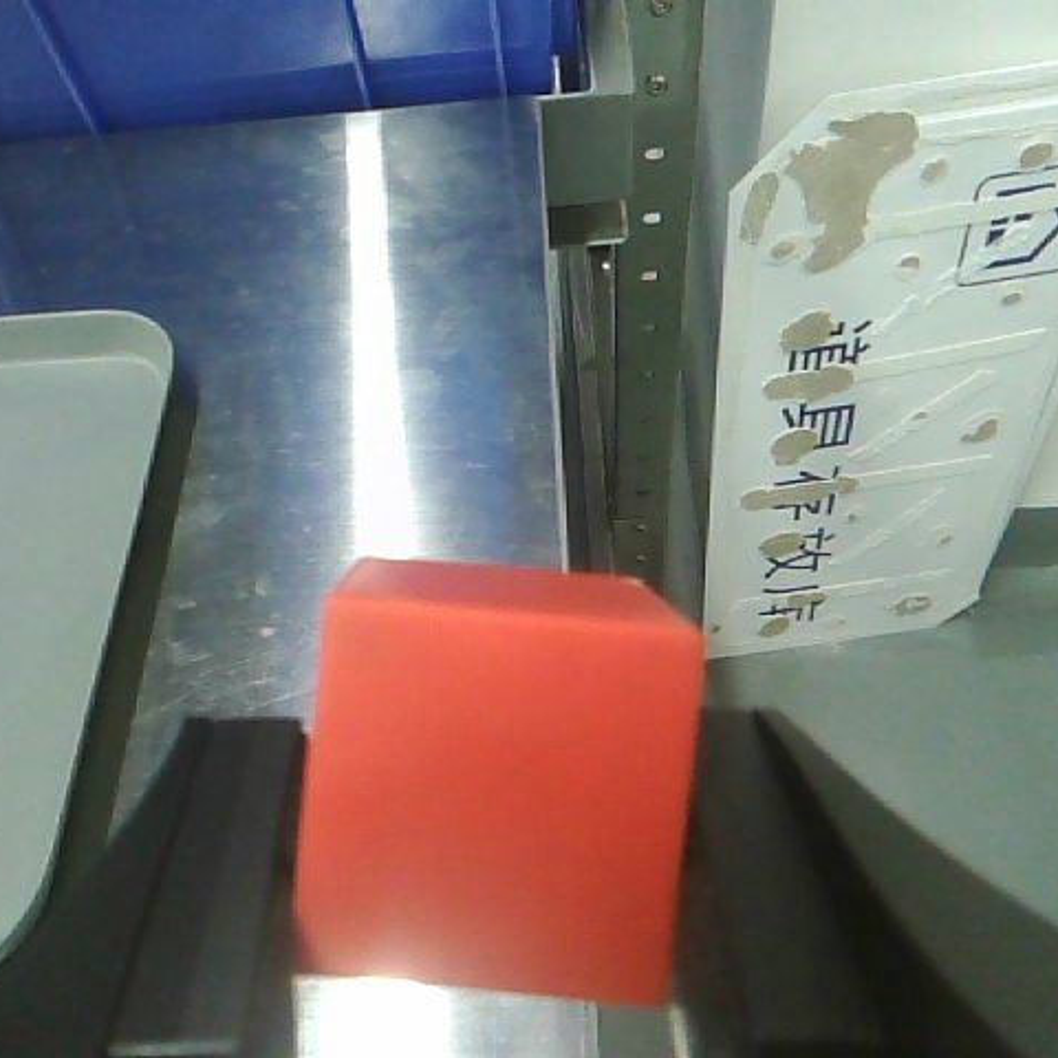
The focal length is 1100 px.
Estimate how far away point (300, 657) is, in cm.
32.8
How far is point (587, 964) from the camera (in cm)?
9.2
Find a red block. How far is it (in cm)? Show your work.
Location: (501, 761)
Edges: (309, 758), (689, 796)
Span in the image = √((689 − 309)² + (796 − 758)²) = 382 px
Real span ≈ 3.1 cm
Depth = focal length × real span ÷ span in the image = 1100 × 3.1 ÷ 382 = 8.9 cm
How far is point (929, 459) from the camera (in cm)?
96.9
